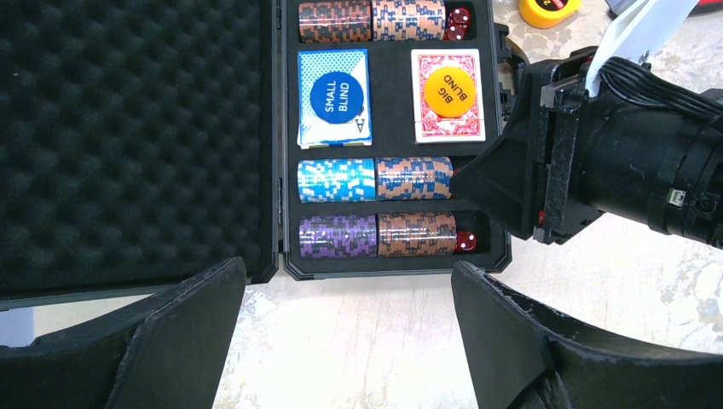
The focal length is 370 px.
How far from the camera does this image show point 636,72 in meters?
0.17

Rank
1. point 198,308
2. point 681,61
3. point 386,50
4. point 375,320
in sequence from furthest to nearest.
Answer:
point 681,61 > point 375,320 > point 386,50 > point 198,308

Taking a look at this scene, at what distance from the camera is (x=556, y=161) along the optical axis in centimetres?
18.4

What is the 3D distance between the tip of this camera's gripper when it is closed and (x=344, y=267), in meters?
0.19

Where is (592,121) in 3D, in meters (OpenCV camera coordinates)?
(0.108, -0.041, 0.175)

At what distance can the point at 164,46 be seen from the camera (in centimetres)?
29.1

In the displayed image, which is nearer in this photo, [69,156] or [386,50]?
[69,156]

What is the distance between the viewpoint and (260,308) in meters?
0.38

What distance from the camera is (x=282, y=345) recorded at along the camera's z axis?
37.4 centimetres

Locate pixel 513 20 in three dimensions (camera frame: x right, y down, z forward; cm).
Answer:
(17.0, -21.4, 42.0)

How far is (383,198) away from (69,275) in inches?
9.24

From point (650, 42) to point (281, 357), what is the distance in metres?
0.38

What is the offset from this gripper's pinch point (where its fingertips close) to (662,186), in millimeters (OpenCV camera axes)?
(135, -33, 8)

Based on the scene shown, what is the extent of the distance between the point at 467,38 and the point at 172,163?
29.9cm

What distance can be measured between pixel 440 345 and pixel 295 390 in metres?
0.15

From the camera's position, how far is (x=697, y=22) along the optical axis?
426 mm

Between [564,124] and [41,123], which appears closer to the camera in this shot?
[564,124]

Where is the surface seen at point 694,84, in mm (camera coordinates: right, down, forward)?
(377, -139, 418)

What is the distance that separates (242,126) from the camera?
334 mm

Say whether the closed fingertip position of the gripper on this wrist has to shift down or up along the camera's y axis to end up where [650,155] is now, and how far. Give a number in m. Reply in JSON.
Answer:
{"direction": "up", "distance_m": 0.047}

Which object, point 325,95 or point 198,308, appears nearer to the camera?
point 198,308

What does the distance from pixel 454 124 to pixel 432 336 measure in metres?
0.21

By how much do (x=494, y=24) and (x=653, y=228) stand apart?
0.887ft

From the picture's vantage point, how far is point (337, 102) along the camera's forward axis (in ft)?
1.10

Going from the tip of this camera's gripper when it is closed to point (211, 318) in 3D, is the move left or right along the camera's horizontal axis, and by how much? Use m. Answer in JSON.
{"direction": "left", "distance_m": 0.041}

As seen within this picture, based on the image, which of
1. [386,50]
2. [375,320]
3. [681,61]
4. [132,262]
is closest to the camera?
[132,262]

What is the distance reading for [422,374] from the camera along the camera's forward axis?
37.6cm
